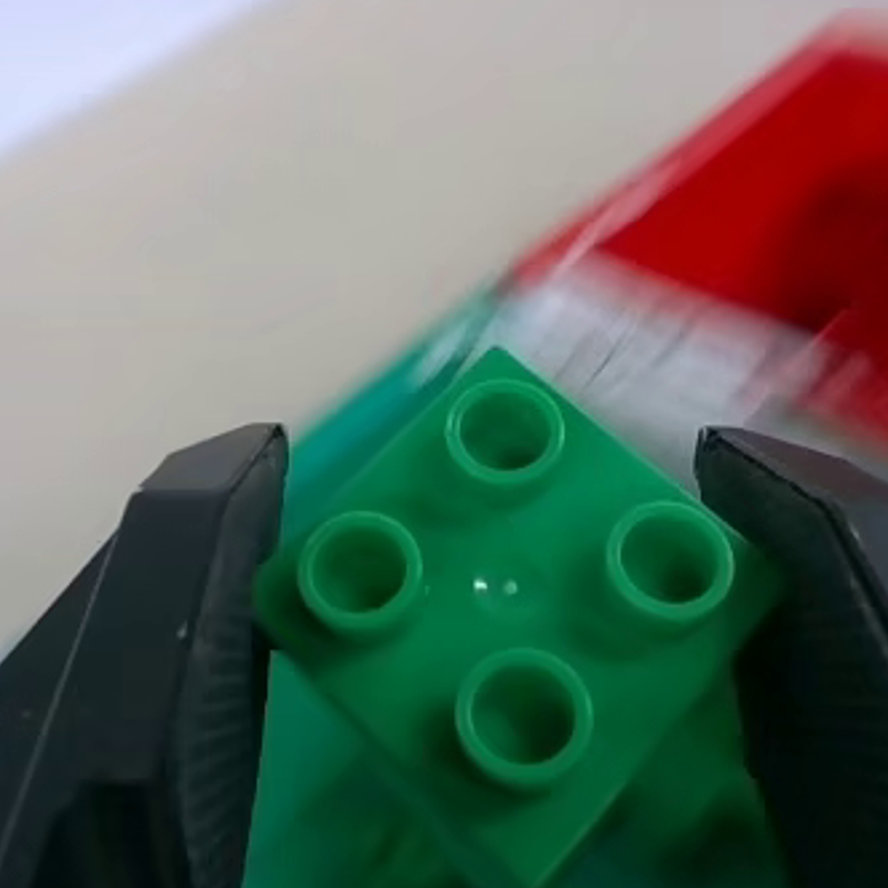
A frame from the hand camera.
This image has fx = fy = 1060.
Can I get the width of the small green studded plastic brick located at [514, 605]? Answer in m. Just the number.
0.032
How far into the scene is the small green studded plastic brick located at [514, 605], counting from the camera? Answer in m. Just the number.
0.082
